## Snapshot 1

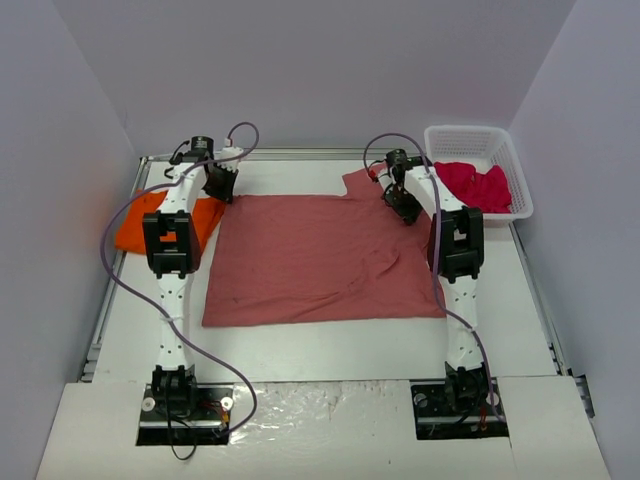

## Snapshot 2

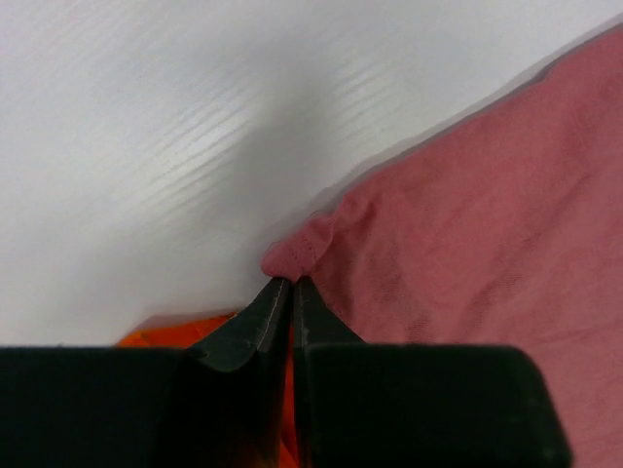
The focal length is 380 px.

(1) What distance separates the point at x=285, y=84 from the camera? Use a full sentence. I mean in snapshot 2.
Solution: The distance from the camera to the point at x=285, y=84 is 129 mm.
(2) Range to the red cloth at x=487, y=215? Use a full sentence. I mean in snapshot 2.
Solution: Looking through the camera, the red cloth at x=487, y=215 is about 149 mm away.
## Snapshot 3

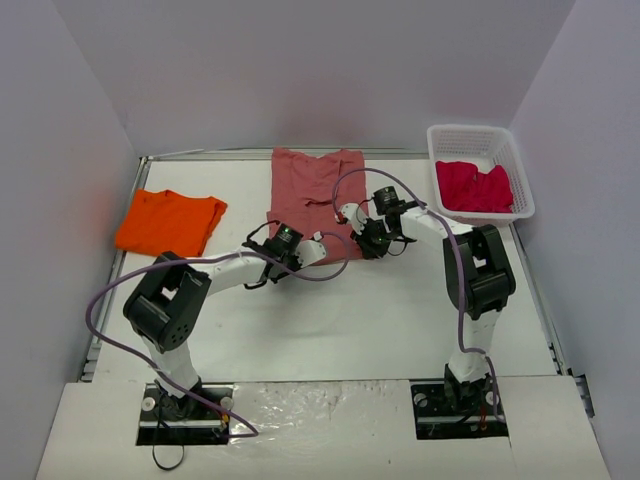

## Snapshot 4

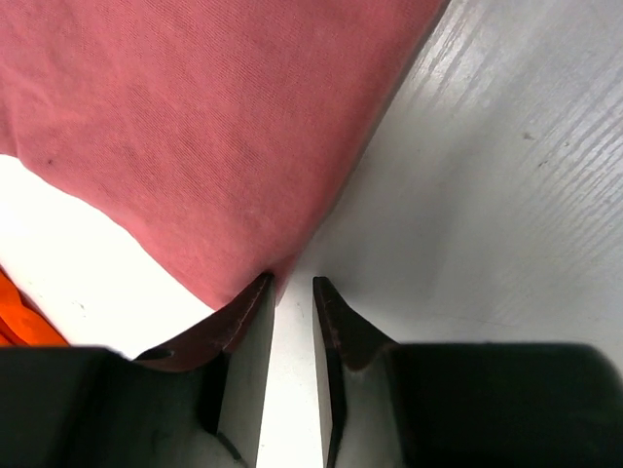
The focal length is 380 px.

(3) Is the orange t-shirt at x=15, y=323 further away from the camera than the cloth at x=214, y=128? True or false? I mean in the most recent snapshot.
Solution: true
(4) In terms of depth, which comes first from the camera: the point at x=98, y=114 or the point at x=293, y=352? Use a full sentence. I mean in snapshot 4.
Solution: Comparing the point at x=98, y=114 with the point at x=293, y=352, the nearer to the camera is the point at x=98, y=114.
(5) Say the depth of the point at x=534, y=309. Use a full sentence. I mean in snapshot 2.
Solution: The point at x=534, y=309 is at a depth of 163 mm.
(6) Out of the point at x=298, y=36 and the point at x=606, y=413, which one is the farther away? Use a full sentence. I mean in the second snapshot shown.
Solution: Measured from the camera, the farther of the point at x=298, y=36 and the point at x=606, y=413 is the point at x=606, y=413.
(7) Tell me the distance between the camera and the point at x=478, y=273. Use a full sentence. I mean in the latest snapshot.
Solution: The depth of the point at x=478, y=273 is 121 mm.
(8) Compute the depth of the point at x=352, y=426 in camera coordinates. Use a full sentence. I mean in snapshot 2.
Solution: The estimated depth of the point at x=352, y=426 from the camera is 30 mm.
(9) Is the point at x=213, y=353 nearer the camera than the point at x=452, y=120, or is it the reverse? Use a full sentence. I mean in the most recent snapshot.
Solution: Out of the point at x=213, y=353 and the point at x=452, y=120, closest to the camera is the point at x=213, y=353.
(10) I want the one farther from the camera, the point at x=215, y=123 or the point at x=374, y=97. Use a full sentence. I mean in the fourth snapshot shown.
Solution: Of the pair the point at x=215, y=123 and the point at x=374, y=97, the one farther out is the point at x=215, y=123.
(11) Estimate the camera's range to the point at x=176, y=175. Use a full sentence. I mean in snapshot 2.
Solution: By my estimate, the point at x=176, y=175 is 137 mm from the camera.
